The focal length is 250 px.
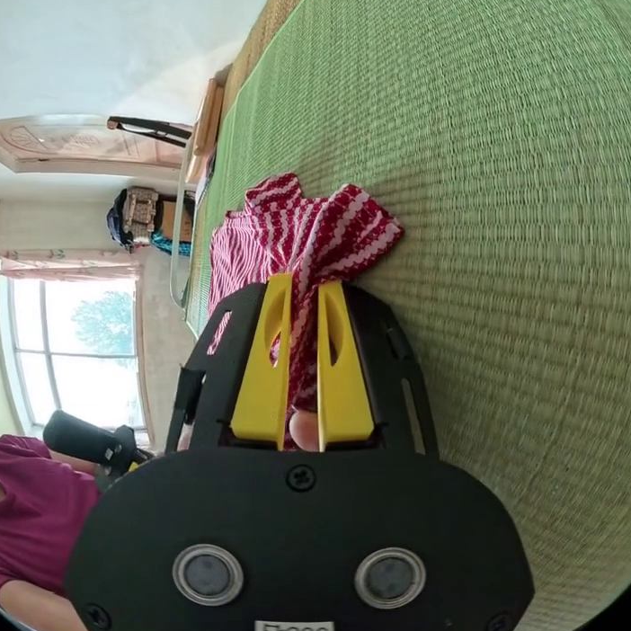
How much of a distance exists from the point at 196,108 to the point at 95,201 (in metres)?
2.816

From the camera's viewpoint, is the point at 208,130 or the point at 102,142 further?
the point at 102,142

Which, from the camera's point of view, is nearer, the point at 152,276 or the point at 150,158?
the point at 150,158

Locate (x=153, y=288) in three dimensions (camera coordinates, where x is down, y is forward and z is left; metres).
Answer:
(-0.337, 3.231, 2.364)

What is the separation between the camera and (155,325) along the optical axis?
133.71 inches

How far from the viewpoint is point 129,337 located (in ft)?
11.024

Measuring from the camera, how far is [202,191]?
36.62 inches

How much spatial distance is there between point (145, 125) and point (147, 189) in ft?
4.813

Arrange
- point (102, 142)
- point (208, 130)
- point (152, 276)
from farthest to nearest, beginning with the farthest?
point (152, 276) > point (102, 142) > point (208, 130)

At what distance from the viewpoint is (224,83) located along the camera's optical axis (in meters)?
0.762

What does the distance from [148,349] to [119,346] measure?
550 millimetres

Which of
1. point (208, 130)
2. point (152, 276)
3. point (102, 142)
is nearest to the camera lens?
point (208, 130)

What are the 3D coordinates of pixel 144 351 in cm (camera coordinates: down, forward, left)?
(62.7, 340.0, 263.9)

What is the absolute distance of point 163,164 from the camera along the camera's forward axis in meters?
1.879

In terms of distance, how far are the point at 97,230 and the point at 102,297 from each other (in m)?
1.001

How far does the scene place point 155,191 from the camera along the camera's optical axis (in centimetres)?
224.4

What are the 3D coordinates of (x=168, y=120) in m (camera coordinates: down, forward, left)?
(-1.123, 1.051, 0.869)

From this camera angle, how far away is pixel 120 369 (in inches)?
132.86

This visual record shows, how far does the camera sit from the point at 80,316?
2.886 m

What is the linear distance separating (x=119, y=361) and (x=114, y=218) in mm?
2402

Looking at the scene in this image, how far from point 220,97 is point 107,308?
12.106 ft

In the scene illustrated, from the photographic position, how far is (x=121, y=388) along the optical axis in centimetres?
342.9
